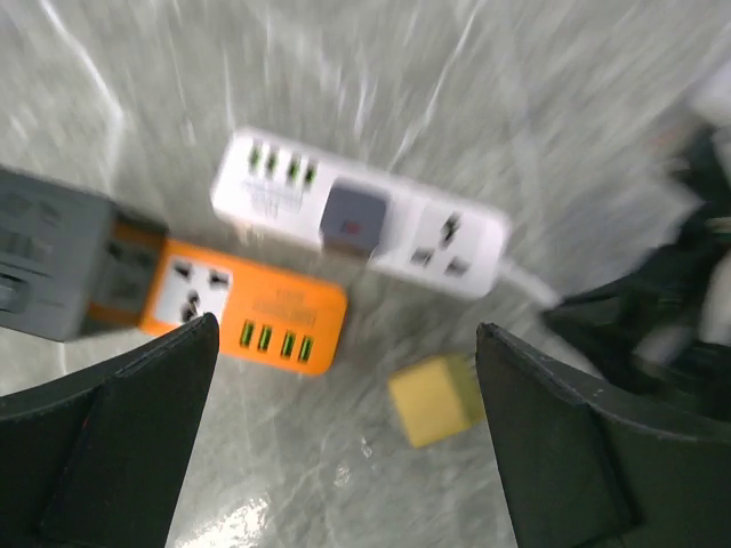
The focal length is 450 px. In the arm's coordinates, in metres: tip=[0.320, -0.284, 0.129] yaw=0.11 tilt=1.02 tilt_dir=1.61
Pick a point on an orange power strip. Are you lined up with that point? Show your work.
Orange power strip: pixel (280, 316)
Going straight down, the gripper lands at: (333, 333)
Offset right in the image ≈ -0.028 m
Offset up in the image ≈ 0.008 m
Image right, in the arm's axes = (cos(yaw), sin(yaw)) = (cos(0.11), sin(0.11)) = (0.994, 0.110)
Image up, in the arm's axes = (-sin(yaw), cos(yaw)) = (-0.110, 0.994)
Move = offset right × image right + offset up × image up = -0.028 × (0.994, 0.110) + 0.008 × (-0.110, 0.994) = (-0.029, 0.005) m
New position = tip + move = (0.320, -0.284) + (-0.029, 0.005) = (0.291, -0.279) m
Length of the move = √((-0.029)² + 0.005²) = 0.029 m
Lined up (within 0.02 m)? 0.029 ≥ 0.02, so no
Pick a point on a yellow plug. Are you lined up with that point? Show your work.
Yellow plug: pixel (435, 393)
Going straight down, the gripper lands at: (333, 333)
Offset right in the image ≈ 0.056 m
Offset up in the image ≈ -0.031 m
Image right, in the arm's axes = (cos(yaw), sin(yaw)) = (cos(0.11), sin(0.11)) = (0.994, 0.110)
Image up, in the arm's axes = (-sin(yaw), cos(yaw)) = (-0.110, 0.994)
Move = offset right × image right + offset up × image up = 0.056 × (0.994, 0.110) + (-0.031) × (-0.110, 0.994) = (0.059, -0.025) m
New position = tip + move = (0.320, -0.284) + (0.059, -0.025) = (0.379, -0.309) m
Length of the move = √(0.059² + (-0.025)²) = 0.064 m
Lined up (within 0.02 m)? 0.064 ≥ 0.02, so no
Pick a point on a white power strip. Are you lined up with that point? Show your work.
White power strip: pixel (442, 242)
Going straight down, the gripper lands at: (333, 333)
Offset right in the image ≈ 0.059 m
Offset up in the image ≈ 0.050 m
Image right, in the arm's axes = (cos(yaw), sin(yaw)) = (cos(0.11), sin(0.11)) = (0.994, 0.110)
Image up, in the arm's axes = (-sin(yaw), cos(yaw)) = (-0.110, 0.994)
Move = offset right × image right + offset up × image up = 0.059 × (0.994, 0.110) + 0.050 × (-0.110, 0.994) = (0.053, 0.056) m
New position = tip + move = (0.320, -0.284) + (0.053, 0.056) = (0.373, -0.228) m
Length of the move = √(0.053² + 0.056²) = 0.077 m
Lined up (within 0.02 m)? 0.077 ≥ 0.02, so no
